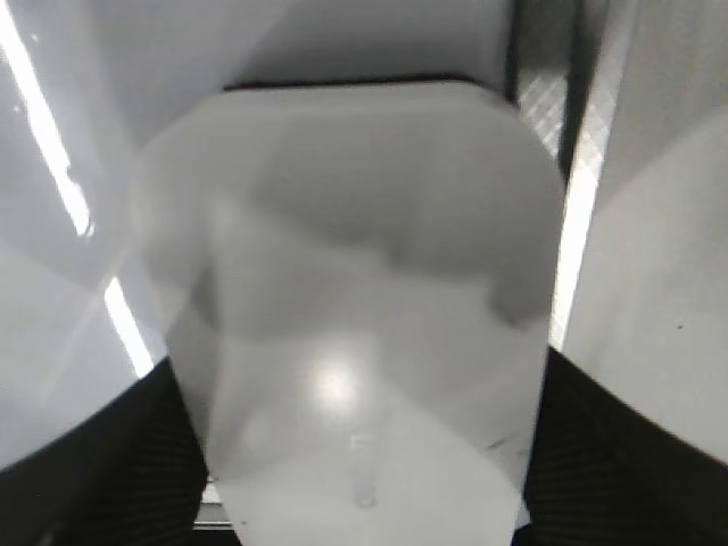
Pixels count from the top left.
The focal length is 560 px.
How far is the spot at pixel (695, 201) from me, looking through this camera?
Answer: 118 mm.
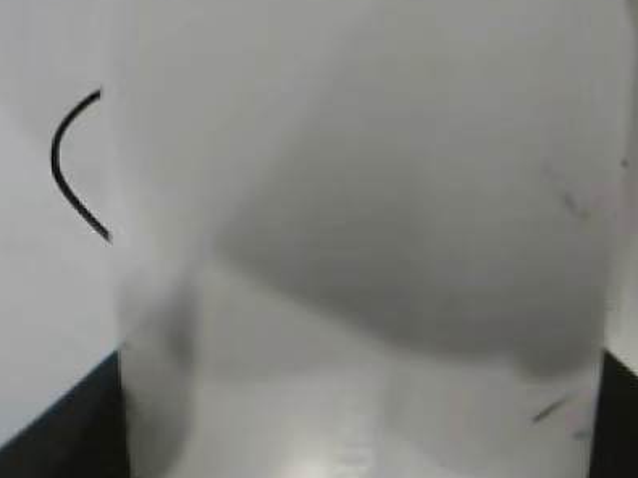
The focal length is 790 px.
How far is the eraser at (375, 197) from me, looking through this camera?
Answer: 92 mm.
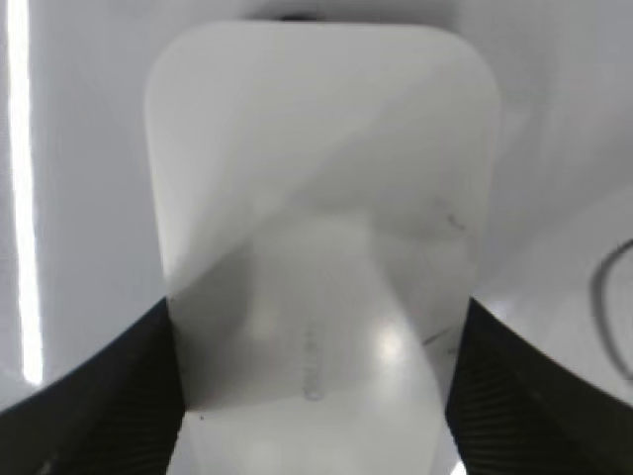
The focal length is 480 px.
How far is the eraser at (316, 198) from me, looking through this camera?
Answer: 91 mm.
